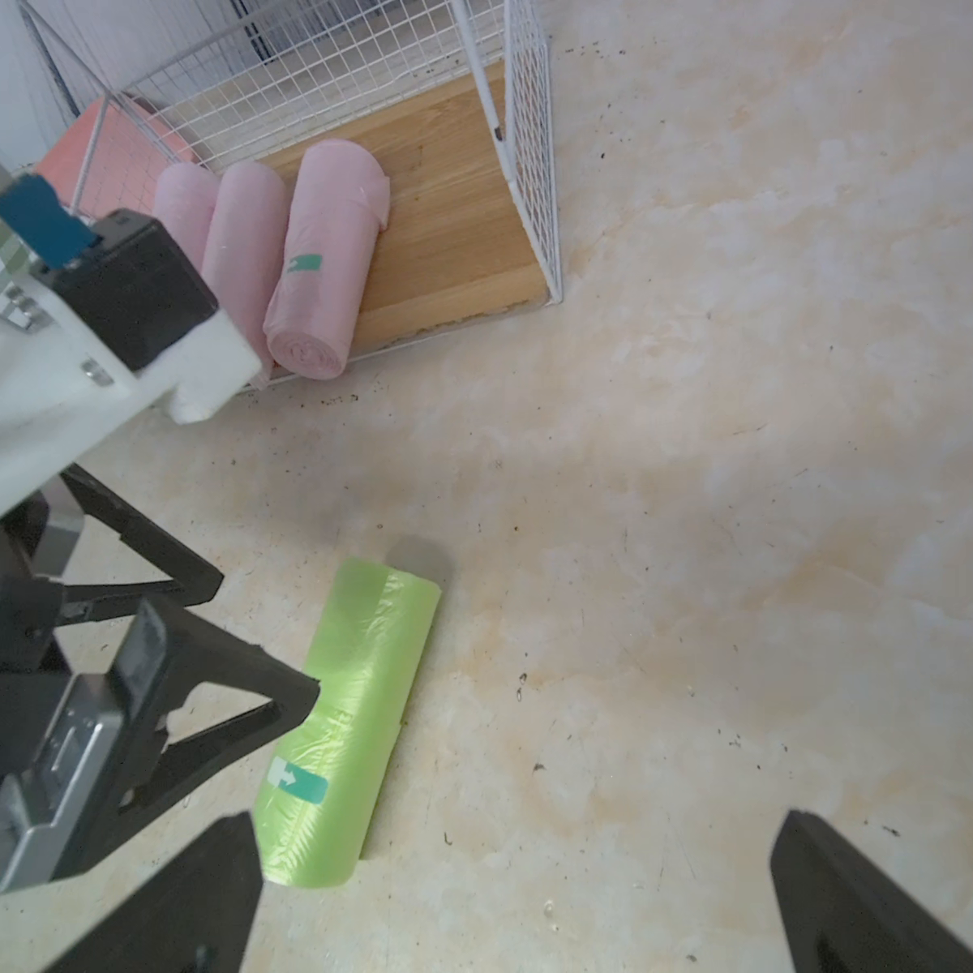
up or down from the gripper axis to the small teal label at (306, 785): down
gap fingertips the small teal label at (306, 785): 16 centimetres
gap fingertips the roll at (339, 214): 31 centimetres
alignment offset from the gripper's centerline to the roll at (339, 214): left: 10 centimetres and up: 9 centimetres
